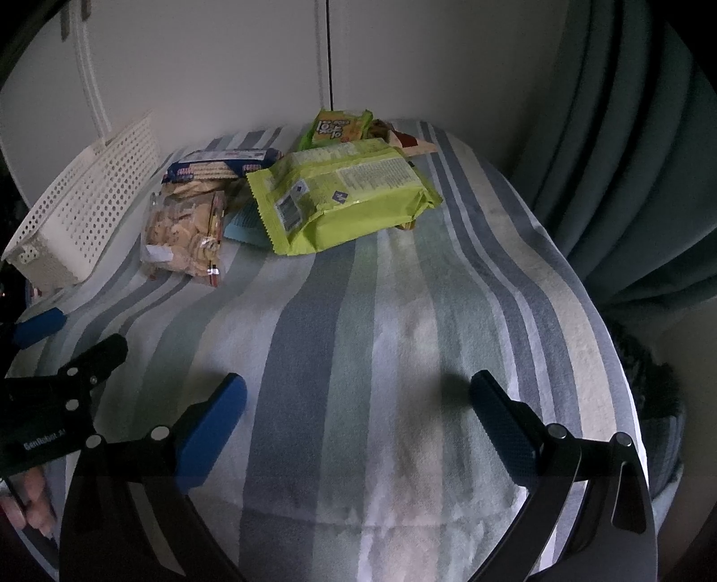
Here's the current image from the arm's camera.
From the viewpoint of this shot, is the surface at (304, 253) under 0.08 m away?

No

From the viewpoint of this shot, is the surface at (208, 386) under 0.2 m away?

Yes

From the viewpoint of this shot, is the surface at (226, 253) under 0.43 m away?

Yes

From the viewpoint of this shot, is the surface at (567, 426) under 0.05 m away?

No

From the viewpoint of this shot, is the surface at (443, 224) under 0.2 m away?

No

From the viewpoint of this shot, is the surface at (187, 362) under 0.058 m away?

No

